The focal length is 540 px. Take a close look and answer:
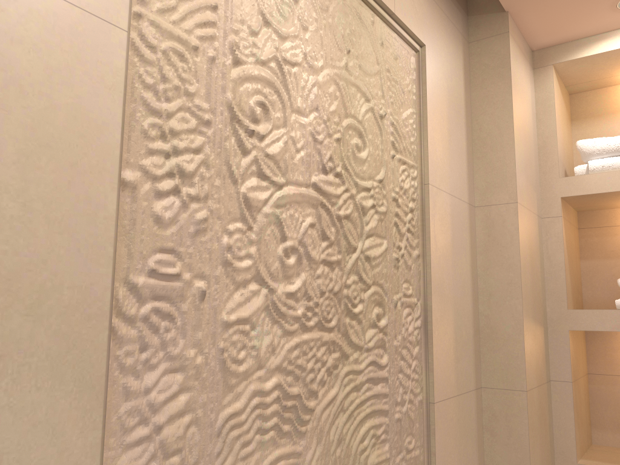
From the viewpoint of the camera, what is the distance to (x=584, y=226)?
242 cm

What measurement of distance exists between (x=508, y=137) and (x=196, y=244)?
1.43 meters

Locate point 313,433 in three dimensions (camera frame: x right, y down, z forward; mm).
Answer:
(7, 408, 1088)

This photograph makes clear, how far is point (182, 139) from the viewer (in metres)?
0.86

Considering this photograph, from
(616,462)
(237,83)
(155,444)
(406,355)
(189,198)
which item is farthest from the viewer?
(616,462)

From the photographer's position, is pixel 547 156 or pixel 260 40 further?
pixel 547 156

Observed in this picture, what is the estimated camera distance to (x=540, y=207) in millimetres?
2183

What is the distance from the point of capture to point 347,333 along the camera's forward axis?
1224 millimetres

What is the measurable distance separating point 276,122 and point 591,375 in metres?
1.99

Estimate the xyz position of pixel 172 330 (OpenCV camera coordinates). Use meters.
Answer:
(-0.21, 0.15, 0.81)

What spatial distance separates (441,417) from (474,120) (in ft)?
3.55

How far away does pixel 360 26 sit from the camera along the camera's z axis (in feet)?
4.56

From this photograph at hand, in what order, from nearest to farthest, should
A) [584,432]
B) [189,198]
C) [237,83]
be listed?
[189,198] → [237,83] → [584,432]

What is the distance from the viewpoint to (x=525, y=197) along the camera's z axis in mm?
1983

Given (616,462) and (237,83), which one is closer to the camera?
(237,83)

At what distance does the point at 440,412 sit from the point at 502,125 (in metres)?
1.04

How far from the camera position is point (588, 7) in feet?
6.42

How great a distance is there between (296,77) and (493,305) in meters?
1.16

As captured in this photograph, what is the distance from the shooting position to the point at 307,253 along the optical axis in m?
1.12

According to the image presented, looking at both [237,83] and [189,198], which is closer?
[189,198]

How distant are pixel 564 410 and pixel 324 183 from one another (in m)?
1.49

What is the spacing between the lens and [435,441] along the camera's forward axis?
1511 mm

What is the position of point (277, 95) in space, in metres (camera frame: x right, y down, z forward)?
(-0.07, -0.28, 1.08)
